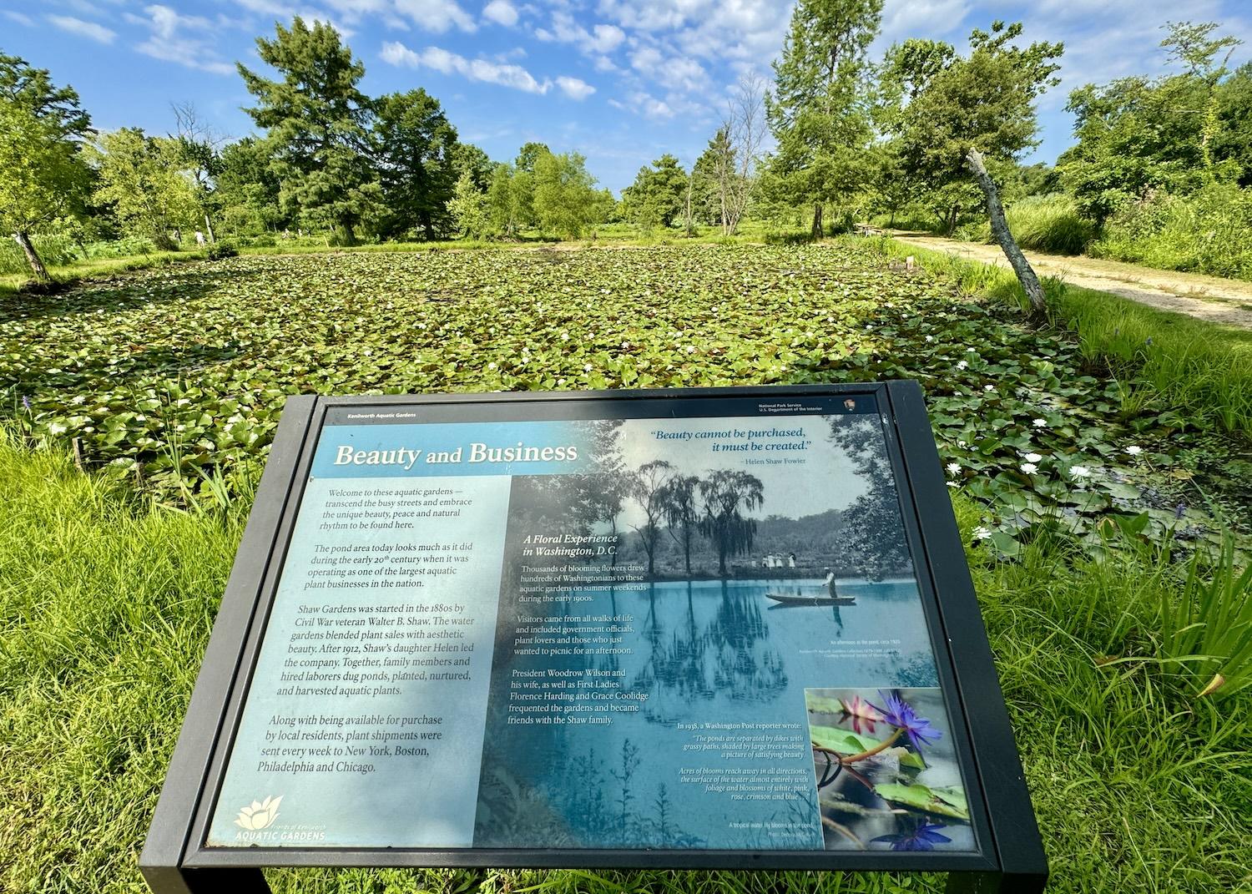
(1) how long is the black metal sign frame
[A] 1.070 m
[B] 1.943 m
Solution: [A] 1.070 m
